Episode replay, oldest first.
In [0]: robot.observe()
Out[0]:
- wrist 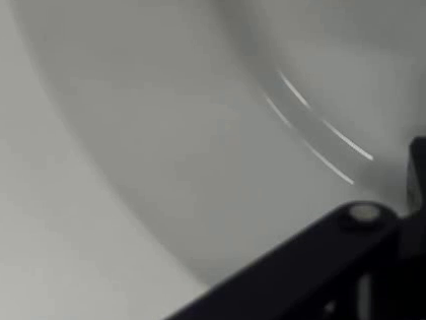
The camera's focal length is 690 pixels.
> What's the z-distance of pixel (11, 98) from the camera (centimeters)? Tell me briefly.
Judging by eye, pixel (11, 98) is 19.4 cm from the camera.
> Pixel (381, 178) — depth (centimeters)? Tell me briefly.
The camera depth at pixel (381, 178) is 17.8 cm.
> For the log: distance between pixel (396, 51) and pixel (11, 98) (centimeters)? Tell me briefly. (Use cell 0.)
The distance separating pixel (396, 51) and pixel (11, 98) is roughly 10.2 cm.
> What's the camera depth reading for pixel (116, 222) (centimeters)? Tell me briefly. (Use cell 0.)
Pixel (116, 222) lies at roughly 20.0 cm from the camera.
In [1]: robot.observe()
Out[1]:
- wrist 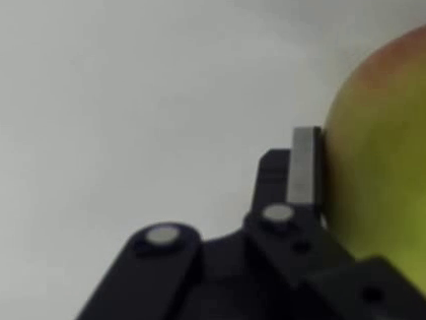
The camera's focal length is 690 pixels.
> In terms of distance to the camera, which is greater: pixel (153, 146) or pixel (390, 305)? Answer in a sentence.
Between pixel (390, 305) and pixel (153, 146), the one that lies farther from the camera is pixel (153, 146).
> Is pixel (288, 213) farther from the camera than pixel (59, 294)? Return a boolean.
false
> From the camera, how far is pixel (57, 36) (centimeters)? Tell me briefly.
The distance from the camera to pixel (57, 36) is 18.5 cm.
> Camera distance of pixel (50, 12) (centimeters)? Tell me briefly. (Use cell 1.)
Along the camera's viewing axis, pixel (50, 12) is 18.3 cm out.
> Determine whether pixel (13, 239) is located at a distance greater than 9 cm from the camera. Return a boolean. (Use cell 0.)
true
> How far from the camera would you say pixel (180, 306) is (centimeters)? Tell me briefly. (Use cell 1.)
Pixel (180, 306) is at a depth of 10.9 cm.
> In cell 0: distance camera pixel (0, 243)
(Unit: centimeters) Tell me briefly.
The range from the camera to pixel (0, 243) is 21.0 cm.
